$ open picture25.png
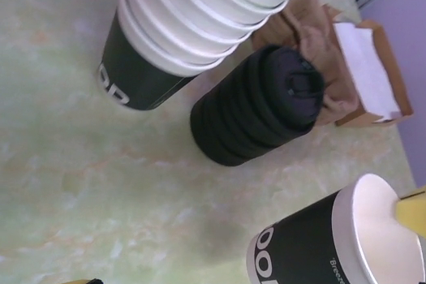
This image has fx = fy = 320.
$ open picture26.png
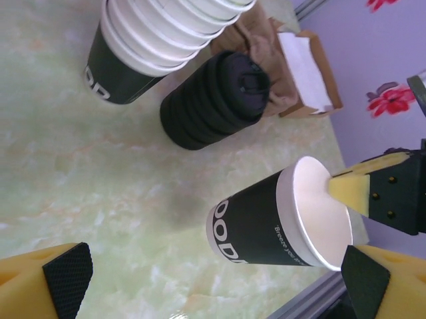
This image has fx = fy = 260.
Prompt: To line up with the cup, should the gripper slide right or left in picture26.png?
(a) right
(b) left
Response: a

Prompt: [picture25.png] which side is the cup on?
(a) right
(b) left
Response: a

